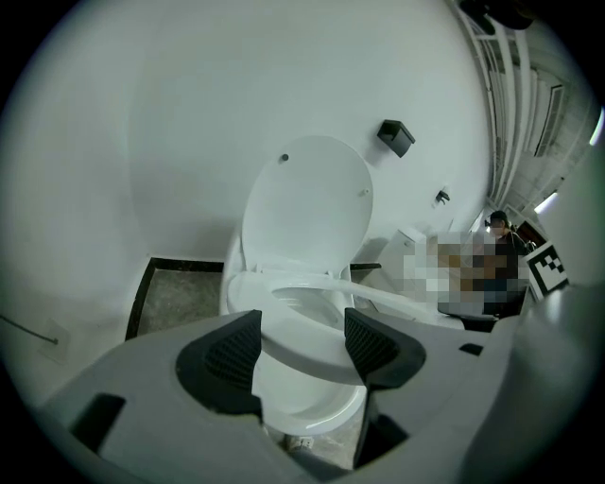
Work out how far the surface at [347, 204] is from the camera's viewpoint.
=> 39.9 centimeters
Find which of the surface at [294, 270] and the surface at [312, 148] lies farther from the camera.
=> the surface at [294, 270]
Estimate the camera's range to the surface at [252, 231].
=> 34.7 centimeters
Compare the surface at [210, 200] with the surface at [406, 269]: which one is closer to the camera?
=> the surface at [210, 200]
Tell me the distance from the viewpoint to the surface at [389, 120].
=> 49.8 centimeters
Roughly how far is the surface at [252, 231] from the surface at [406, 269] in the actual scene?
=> 105.7 centimeters
